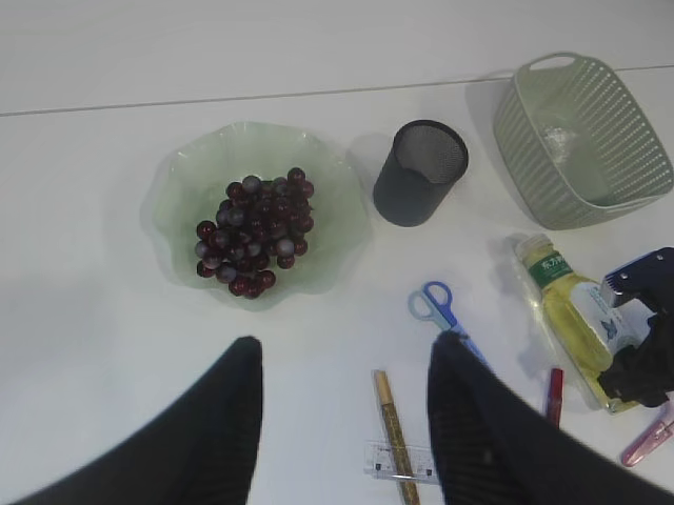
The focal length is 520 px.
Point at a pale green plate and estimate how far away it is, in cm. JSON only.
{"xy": [263, 149], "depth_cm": 60.0}
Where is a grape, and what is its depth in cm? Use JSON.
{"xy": [206, 226], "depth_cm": 49.1}
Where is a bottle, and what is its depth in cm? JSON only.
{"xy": [591, 328], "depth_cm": 55.1}
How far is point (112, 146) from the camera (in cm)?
60.7
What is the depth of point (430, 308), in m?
0.587
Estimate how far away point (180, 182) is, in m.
0.553
